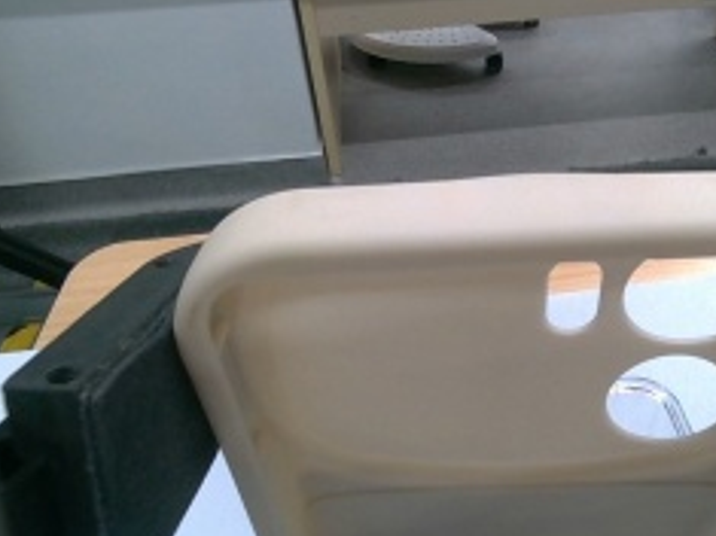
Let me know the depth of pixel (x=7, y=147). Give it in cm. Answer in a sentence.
The depth of pixel (x=7, y=147) is 141.0 cm.
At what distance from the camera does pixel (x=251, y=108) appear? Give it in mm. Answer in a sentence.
Seen from the camera, pixel (x=251, y=108) lies at a depth of 1351 mm.
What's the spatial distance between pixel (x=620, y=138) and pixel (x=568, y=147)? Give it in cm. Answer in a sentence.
The estimated distance from pixel (x=568, y=147) to pixel (x=620, y=138) is 13.3 cm.
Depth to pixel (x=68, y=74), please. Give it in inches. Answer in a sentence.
The estimated depth of pixel (x=68, y=74) from the camera is 51.2 in.
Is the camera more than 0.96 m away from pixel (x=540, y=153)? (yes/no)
yes
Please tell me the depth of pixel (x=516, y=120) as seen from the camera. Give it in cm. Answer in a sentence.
Pixel (x=516, y=120) is at a depth of 159.2 cm.
